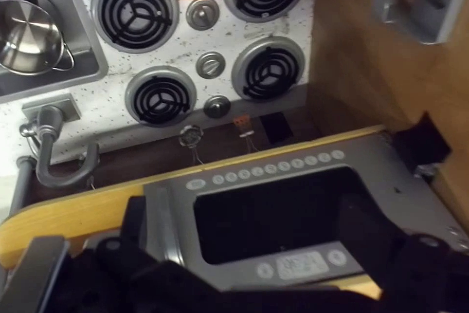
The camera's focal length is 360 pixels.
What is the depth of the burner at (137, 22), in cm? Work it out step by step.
Real size ~ 11.9 cm
Endpoints: (97, 22), (176, 22)
Size in the image = 176 - 97 = 79 px
Depth = focal length * real size / size in the image = 360 * 11.9 / 79 = 54.2 cm
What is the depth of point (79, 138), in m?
0.698
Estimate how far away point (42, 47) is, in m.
0.571
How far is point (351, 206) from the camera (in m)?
0.150
